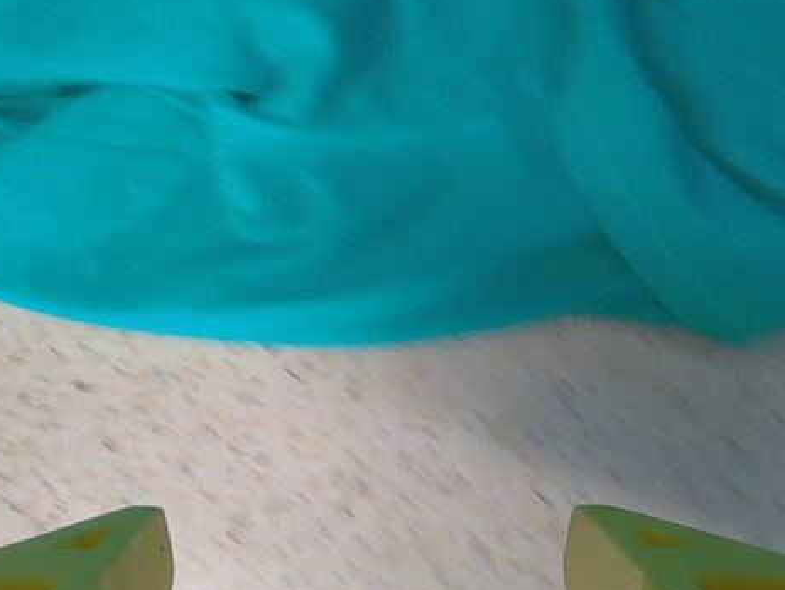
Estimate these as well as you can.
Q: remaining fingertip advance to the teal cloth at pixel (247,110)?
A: roughly 5.4 in
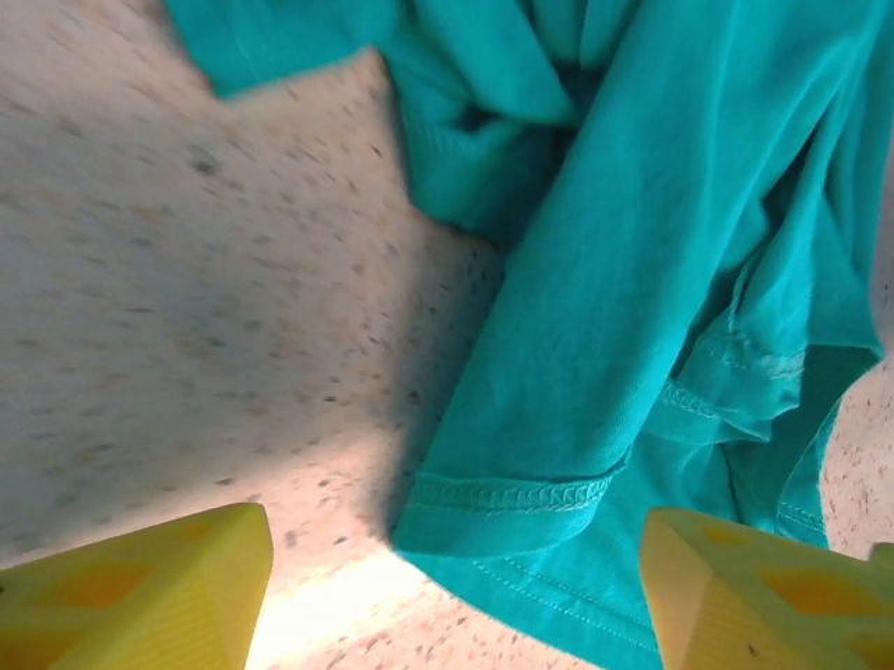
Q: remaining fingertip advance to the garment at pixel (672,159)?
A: roughly 2.1 in
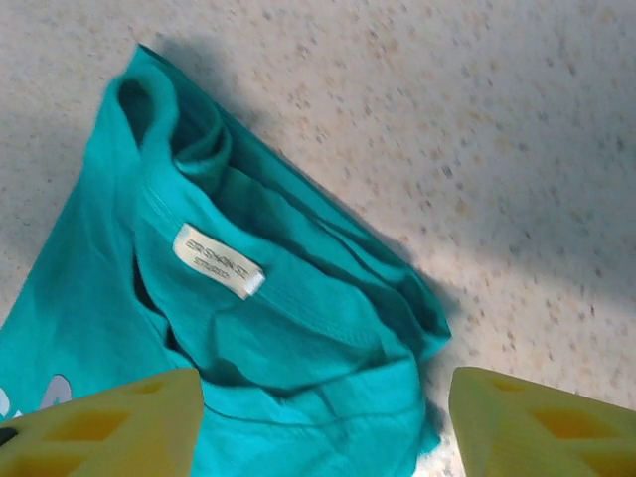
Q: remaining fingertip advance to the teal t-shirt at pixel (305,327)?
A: roughly 2.4 in
